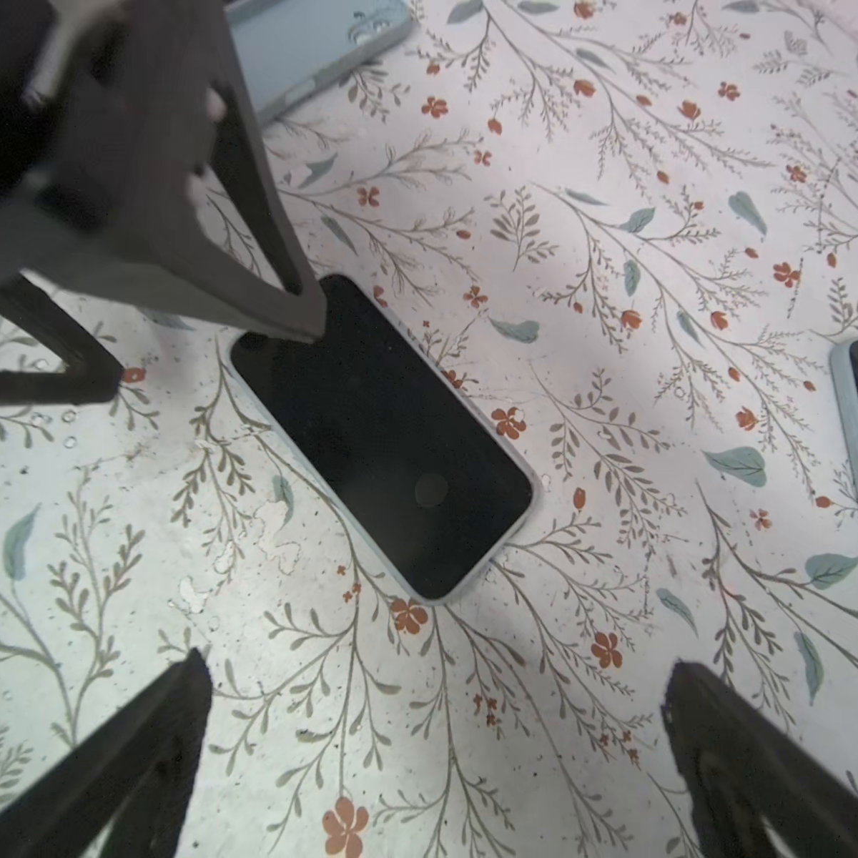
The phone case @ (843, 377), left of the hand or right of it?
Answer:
Right
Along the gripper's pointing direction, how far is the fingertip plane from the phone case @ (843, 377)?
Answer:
~18.4 centimeters
